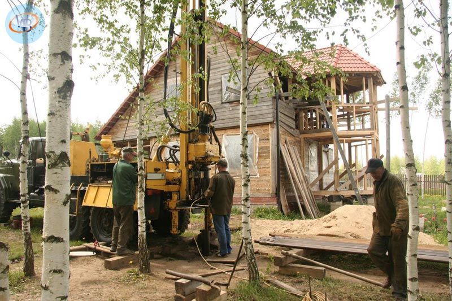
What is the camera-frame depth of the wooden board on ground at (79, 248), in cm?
655.9
